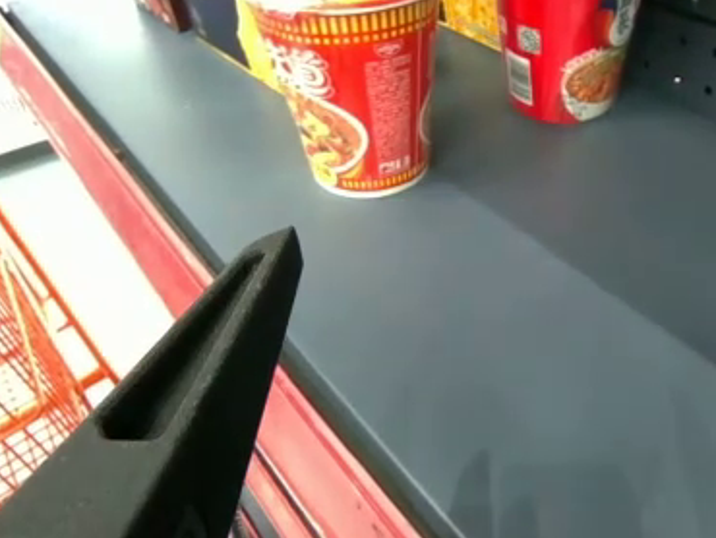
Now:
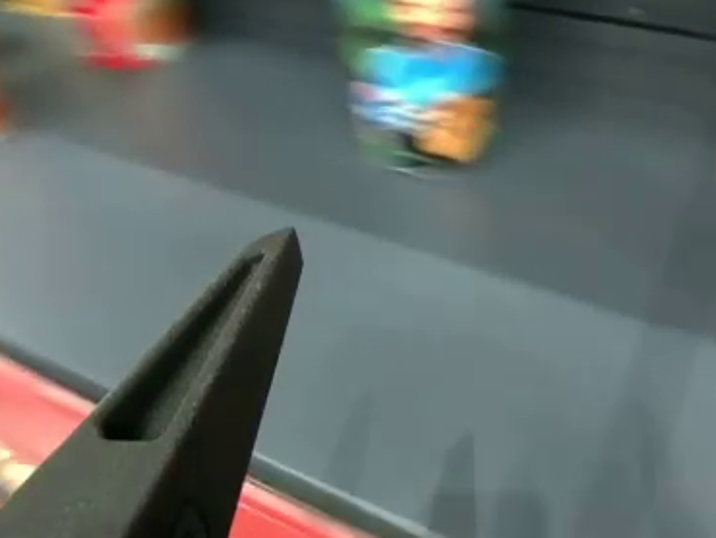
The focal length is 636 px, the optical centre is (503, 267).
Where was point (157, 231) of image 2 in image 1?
[587, 358]
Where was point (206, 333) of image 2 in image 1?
on the gripper
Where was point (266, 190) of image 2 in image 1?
[712, 332]
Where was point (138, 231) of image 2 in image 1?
[564, 351]
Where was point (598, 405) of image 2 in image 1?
out of view
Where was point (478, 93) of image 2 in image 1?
out of view
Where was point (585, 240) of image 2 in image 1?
out of view
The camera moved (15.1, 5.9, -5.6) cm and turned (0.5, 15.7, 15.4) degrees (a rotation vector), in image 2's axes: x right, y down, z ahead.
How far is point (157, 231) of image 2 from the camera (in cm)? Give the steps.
In image 1: (587, 358)
Lens distortion: small
With the camera's turn undone = (587, 358) rotated by (-0.5, -15.7, -15.4) degrees = (436, 361)
Parallax in x = 436 − 157 = 279 px
Pixels from centre = 436 − 503 = -67 px
Depth = (focal length × move right − pixels from centre × move ahead) ÷ parallax = (636 × 15.1 − (-67) × (-5.6)) ÷ 279 = (9603.6 − 375.2) ÷ 279 = 9228.4 ÷ 279 = 33.1 cm
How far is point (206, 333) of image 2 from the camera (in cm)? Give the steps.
In image 1: it moves with the camera, so can't triangulate
Depth ≈ 9.3 cm
